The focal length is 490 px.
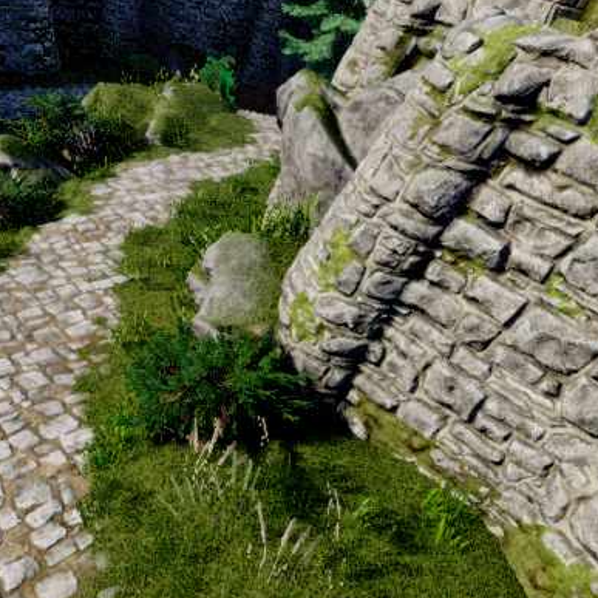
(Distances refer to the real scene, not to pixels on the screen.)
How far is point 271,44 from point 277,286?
23661mm

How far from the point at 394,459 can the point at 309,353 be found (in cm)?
170

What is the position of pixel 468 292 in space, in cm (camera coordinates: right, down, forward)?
(176, -2, 536)

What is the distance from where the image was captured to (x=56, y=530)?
14.0 ft

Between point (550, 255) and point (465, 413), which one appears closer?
point (550, 255)

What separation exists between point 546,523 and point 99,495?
4.59m

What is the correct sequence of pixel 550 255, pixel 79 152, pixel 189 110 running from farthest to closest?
1. pixel 189 110
2. pixel 79 152
3. pixel 550 255

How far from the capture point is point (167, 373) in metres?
5.93

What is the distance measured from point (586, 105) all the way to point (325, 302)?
3.03 meters

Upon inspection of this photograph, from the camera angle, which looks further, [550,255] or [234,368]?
[234,368]

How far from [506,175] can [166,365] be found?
4203 millimetres

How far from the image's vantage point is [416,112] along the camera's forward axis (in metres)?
5.29

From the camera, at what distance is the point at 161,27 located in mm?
29097

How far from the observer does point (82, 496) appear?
4644 millimetres

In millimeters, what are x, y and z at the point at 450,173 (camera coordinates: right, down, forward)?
(1447, -1159, 5115)

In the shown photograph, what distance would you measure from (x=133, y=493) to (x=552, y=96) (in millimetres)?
5361

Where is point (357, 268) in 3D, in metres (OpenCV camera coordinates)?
(0.64, -0.30, 5.72)

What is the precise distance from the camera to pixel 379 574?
15.3 feet

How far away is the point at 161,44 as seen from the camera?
96.9ft

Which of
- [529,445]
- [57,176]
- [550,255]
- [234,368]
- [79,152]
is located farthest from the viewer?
[79,152]

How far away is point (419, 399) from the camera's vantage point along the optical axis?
5849 millimetres

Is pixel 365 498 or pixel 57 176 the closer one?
pixel 365 498

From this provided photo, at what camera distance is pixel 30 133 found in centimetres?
1200
